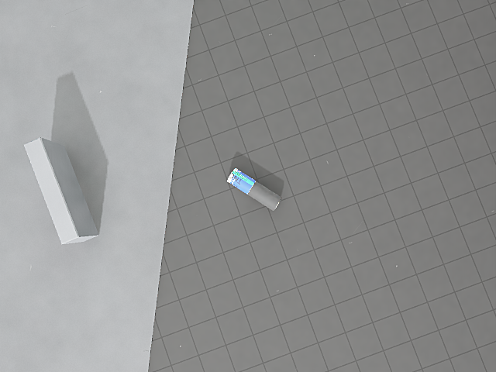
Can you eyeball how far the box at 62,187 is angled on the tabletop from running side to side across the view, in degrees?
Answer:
67°
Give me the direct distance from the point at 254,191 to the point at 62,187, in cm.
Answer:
16.2 centimeters
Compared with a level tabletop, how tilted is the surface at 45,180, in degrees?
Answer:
0°
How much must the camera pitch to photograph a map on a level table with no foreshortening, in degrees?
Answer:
4°
